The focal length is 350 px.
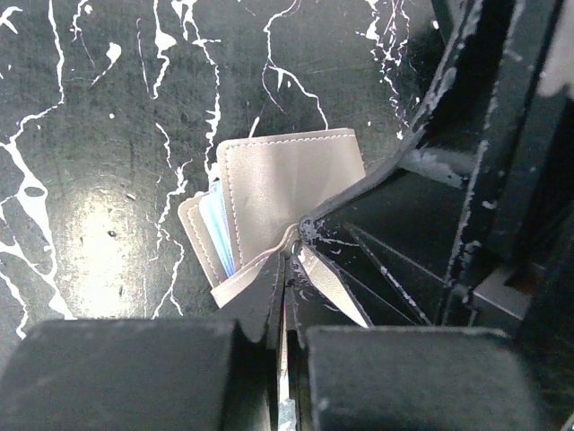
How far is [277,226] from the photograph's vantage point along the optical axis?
0.15 metres

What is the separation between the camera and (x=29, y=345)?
33mm

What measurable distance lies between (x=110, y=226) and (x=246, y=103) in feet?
0.26

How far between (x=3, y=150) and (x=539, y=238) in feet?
0.58

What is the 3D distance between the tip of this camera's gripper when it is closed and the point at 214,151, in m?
0.06

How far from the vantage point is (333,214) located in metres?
0.12

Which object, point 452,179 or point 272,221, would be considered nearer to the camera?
point 452,179

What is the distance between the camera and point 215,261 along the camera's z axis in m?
0.15

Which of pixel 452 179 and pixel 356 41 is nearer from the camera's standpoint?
pixel 452 179

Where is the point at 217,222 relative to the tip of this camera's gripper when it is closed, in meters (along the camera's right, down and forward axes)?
(-0.029, -0.018, 0.002)

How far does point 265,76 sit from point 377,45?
0.06 m

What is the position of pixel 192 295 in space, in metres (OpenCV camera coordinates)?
(-0.044, 0.035, 0.160)

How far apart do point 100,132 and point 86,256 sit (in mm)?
53

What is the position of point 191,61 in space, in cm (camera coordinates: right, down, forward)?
(-4.2, -6.9, 15.2)

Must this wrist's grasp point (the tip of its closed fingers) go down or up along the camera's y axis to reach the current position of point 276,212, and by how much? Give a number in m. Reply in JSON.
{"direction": "up", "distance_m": 0.022}

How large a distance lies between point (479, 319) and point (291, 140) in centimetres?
10.3

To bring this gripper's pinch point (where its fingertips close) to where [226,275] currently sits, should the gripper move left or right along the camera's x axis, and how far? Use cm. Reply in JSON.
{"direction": "left", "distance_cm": 2.6}

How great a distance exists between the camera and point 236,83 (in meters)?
0.16

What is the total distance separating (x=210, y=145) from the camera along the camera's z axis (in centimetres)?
15.7

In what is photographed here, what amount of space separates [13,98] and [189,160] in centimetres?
7.1

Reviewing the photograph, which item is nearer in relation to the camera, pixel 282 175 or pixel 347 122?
pixel 282 175

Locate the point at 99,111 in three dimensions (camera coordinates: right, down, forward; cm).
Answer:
(-7.9, -4.5, 14.5)

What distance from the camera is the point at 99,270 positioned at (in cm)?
15.0

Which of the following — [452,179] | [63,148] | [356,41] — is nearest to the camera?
[452,179]

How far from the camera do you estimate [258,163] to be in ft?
0.48

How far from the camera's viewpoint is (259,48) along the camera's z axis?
158mm

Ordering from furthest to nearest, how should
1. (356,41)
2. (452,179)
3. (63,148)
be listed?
1. (356,41)
2. (63,148)
3. (452,179)
